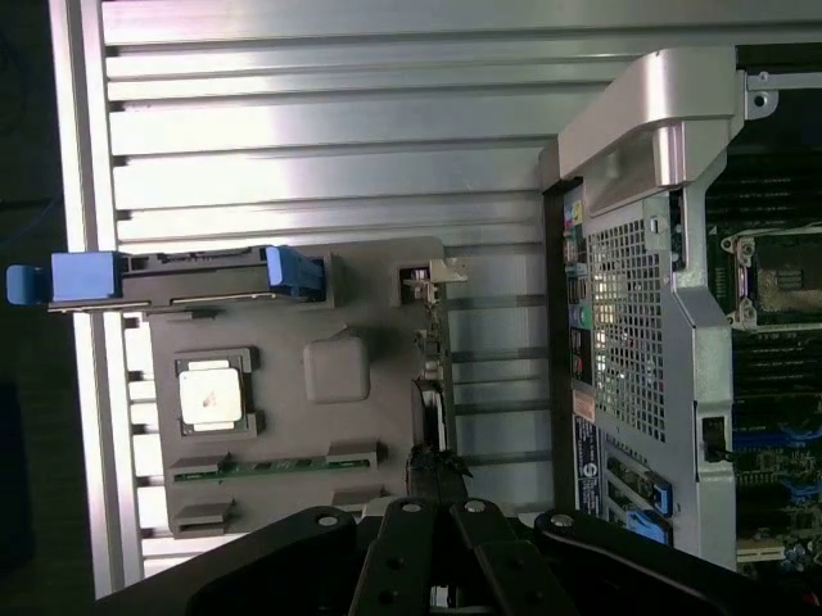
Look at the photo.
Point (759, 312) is 1.6 cm above the work surface.
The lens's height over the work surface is 37.7 cm.
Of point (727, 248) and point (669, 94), point (727, 248) is lower.
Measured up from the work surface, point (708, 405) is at 16.6 cm.
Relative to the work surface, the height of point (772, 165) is 1.6 cm.
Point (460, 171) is 0.0 cm above the work surface.
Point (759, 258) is 1.6 cm above the work surface.
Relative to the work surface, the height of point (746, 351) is 1.6 cm.
